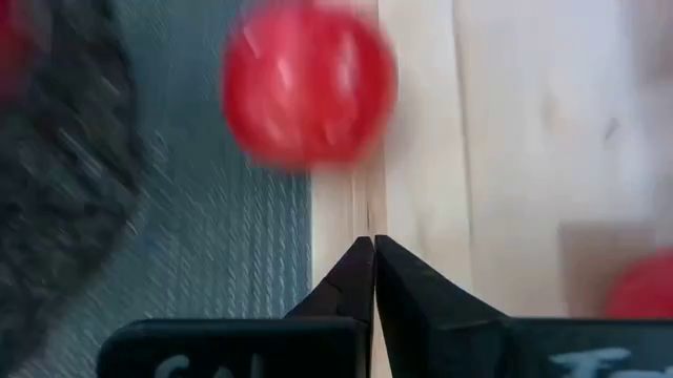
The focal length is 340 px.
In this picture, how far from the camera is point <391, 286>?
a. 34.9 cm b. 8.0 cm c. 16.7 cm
b
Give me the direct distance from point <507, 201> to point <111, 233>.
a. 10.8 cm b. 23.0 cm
b
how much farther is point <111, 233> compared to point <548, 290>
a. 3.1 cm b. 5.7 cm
a
